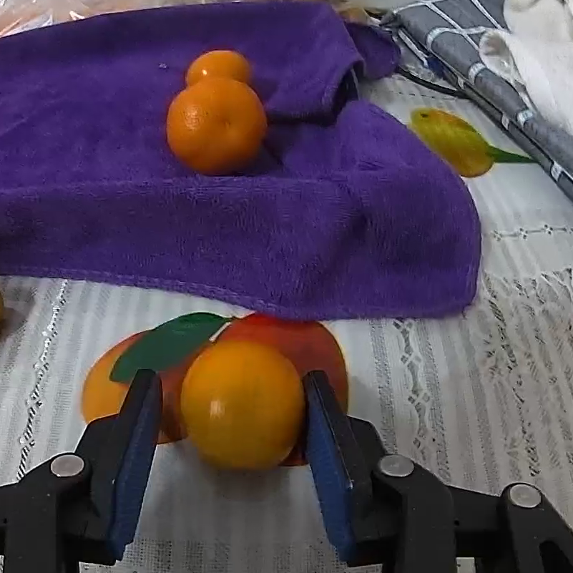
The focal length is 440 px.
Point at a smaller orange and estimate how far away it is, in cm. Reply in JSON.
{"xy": [229, 65], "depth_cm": 21.0}
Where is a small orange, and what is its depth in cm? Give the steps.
Position in the image: (214, 124)
Edges: (167, 126), (267, 126)
Apparent span = 267 - 167 = 100 px
True span ≈ 4.1 cm
Depth = focal length * true span / apparent span = 440 * 4.1 / 100 = 18.0 cm
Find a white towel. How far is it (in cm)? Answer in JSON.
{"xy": [568, 56], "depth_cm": 15.8}
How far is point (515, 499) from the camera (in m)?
0.06
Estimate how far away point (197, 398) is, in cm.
10.3
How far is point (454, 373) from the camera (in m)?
0.12
